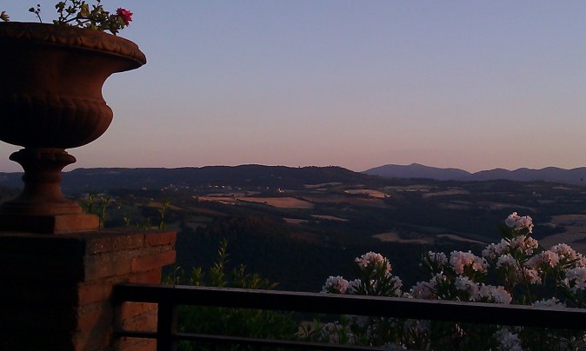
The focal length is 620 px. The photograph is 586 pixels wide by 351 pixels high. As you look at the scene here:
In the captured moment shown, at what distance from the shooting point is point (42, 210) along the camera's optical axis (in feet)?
6.98

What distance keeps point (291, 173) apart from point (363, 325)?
6.77 m

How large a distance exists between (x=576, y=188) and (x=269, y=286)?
5.03 metres

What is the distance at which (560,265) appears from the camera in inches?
166

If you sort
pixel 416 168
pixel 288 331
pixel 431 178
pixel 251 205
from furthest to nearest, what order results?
pixel 416 168
pixel 431 178
pixel 251 205
pixel 288 331

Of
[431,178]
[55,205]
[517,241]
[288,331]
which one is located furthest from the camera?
[431,178]

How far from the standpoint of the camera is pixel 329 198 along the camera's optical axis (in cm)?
959

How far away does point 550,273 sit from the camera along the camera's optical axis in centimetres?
427

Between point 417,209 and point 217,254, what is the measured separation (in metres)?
4.79

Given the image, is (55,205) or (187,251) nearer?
(55,205)

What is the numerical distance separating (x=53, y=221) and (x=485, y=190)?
6846mm

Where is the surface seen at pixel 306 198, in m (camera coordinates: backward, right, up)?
(-9.58, 0.21, -0.36)

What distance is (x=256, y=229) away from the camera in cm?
613

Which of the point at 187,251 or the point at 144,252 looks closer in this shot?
the point at 144,252

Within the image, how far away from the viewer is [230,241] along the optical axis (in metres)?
4.71

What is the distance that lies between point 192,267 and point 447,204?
16.1ft

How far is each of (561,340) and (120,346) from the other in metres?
2.82

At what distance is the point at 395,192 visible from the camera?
9189mm

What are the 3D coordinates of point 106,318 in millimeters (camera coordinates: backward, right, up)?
(-2104, -635, -487)

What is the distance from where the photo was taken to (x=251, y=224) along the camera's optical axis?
632 cm

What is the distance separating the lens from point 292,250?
5.81m

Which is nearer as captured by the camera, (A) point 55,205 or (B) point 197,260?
(A) point 55,205

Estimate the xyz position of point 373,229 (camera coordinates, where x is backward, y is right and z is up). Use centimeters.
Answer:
(-777, 101, -68)
